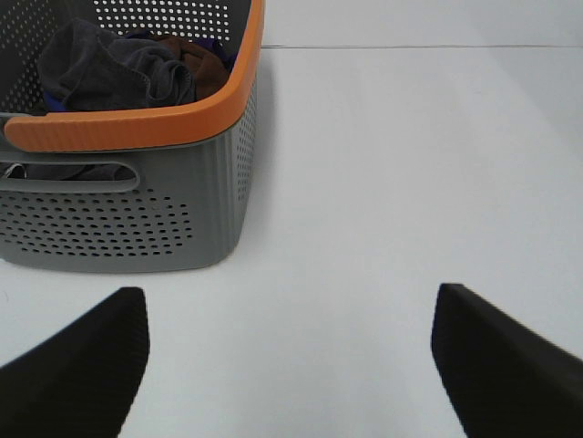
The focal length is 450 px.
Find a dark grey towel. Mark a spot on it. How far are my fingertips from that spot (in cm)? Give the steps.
Where the fingertips would meet: at (289, 317), depth: about 12.1 cm
Dark grey towel: at (92, 68), depth: about 44.8 cm
Forward = object depth - fingertip depth = 44.8 - 12.1 = 32.7 cm
Right of the fingertips: about -19.5 cm
Down from the fingertips: about -16.0 cm
Total distance = sqrt(forward^2 + right^2 + down^2) = sqrt(32.7^2 + (-19.5)^2 + (-16.0)^2) = 41.3 cm
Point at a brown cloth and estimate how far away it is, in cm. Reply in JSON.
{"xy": [211, 75], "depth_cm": 49.0}
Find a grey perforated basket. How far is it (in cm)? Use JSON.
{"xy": [173, 218], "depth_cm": 35.9}
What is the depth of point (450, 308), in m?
0.110
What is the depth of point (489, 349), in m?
0.093
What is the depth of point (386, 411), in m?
0.347
